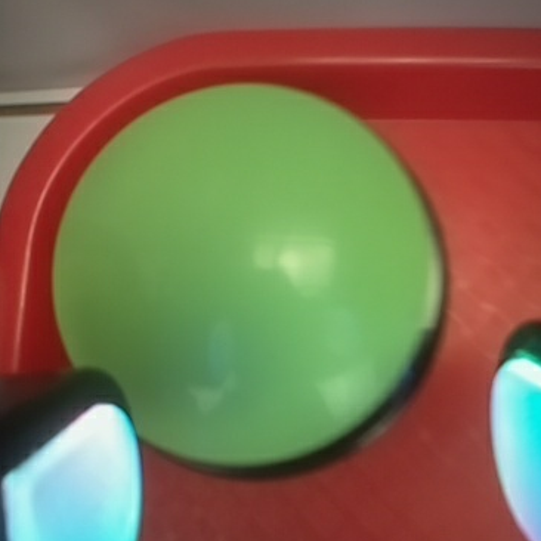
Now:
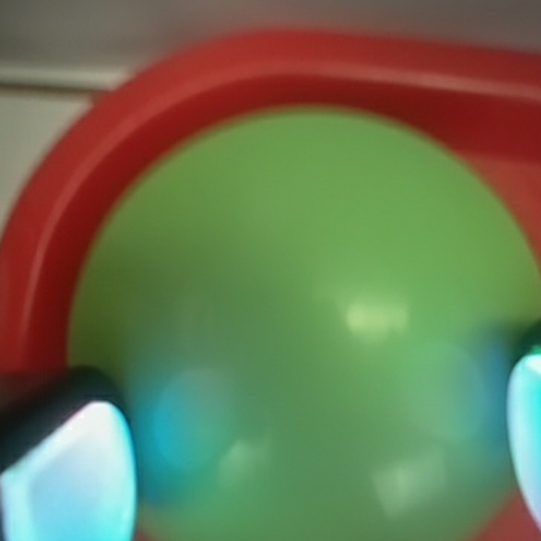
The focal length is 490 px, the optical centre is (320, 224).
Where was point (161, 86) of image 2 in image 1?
[120, 91]
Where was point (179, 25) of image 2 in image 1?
[134, 43]
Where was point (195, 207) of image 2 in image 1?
[146, 174]
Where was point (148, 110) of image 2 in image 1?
[110, 111]
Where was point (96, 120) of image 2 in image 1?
[69, 124]
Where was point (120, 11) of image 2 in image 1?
[83, 35]
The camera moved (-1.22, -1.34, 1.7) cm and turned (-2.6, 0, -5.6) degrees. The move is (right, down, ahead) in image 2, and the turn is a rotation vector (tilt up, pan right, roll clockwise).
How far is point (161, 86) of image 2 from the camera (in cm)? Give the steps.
Match in image 1: (120, 91)
Lens distortion: small
Corrected for the turn = (120, 91) rotated by (2.6, 0, 5.6) degrees = (132, 48)
Parallax in y = 48 - 86 = -38 px
Pixels from centre = 48 - 224 = -176 px
Depth = (focal length * move down - pixels from centre * move ahead) / parallax = (490 * (-1.34) - (-176) * 1.7) / (-38) = (-656.6 - (-299.2)) / (-38) = -357.4 / (-38) = 9.4 cm
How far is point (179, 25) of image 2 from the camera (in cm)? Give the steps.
Match in image 1: (134, 43)
Lens distortion: small
Corrected for the turn = (134, 43) rotated by (2.6, 0, 5.6) degrees = (150, 0)
Parallax in x = 150 - 179 = -29 px
Pixels from centre = 150 - 320 = -170 px
Depth = (focal length * move right - pixels from centre * move ahead) / parallax = (490 * (-1.22) - (-170) * 1.7) / (-29) = (-597.8 - (-289)) / (-29) = -308.8 / (-29) = 10.6 cm
